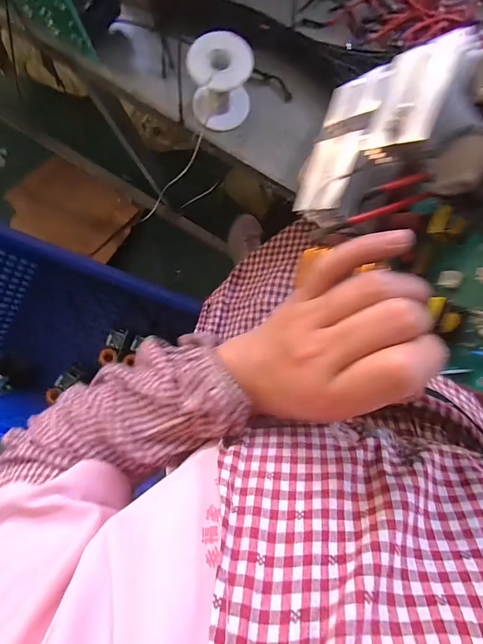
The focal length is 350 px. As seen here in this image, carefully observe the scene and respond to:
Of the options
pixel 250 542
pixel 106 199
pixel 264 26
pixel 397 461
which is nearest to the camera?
pixel 250 542

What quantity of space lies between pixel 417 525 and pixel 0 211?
1.386 meters

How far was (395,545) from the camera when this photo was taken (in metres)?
0.166

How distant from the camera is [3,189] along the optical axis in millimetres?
1121

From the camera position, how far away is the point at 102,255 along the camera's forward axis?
1.112 meters

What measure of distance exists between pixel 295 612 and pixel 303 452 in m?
0.078

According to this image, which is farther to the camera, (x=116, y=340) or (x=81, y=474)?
(x=116, y=340)

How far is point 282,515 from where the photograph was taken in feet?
0.590

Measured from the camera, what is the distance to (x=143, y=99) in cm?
40.0

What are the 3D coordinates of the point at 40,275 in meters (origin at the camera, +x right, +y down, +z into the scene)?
(-0.605, -0.141, 1.048)

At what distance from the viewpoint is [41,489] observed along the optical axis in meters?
0.217

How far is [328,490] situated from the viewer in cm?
19.0

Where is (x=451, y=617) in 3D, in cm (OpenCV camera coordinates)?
(8.8, 12.4, 14.6)

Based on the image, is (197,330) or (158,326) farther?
(158,326)

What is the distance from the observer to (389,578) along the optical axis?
15.8 cm

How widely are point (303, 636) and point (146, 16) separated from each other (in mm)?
554

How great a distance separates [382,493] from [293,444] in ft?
0.179

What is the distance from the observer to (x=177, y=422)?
0.238m

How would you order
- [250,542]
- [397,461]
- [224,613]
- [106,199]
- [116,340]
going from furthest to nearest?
[106,199], [116,340], [397,461], [250,542], [224,613]

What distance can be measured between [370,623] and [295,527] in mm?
46

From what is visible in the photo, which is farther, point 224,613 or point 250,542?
point 250,542

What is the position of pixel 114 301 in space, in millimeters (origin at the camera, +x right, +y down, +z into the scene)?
(-383, -62, 1045)

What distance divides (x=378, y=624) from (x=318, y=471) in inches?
2.73
